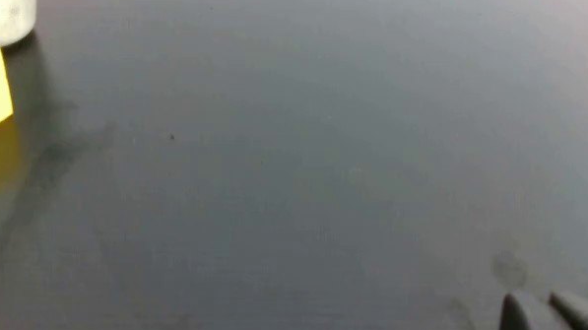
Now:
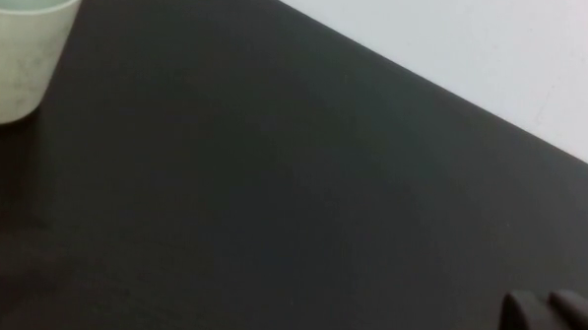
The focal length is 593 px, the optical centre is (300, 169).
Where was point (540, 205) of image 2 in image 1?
[553, 10]
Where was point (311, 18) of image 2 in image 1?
out of view
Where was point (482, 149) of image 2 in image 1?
out of view
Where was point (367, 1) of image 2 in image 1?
out of view
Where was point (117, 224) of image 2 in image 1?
[151, 93]
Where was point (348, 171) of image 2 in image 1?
[354, 21]
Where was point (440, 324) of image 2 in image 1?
[493, 108]
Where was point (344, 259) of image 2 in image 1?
[377, 81]
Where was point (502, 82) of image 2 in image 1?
out of view
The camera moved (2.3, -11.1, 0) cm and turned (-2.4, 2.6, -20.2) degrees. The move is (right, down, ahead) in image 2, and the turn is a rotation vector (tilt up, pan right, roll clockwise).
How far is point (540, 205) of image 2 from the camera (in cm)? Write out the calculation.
In image 1: (553, 10)
Lens distortion: small
With the camera's turn undone = (553, 10) rotated by (2.4, -2.6, 20.2) degrees = (567, 79)
Disparity in y = 79 - 205 = -126 px
Pixels from centre = 79 - 169 = -90 px
Depth = (focal length * move down - pixels from centre * move ahead) / disparity = (593 * (-11.1) - (-90) * 0) / (-126) = (-6582.3 - 0) / (-126) = -6582.3 / (-126) = 52.2 cm
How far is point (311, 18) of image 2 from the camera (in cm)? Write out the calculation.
In image 1: out of view, so can't triangulate
Depth ≈ 55.5 cm
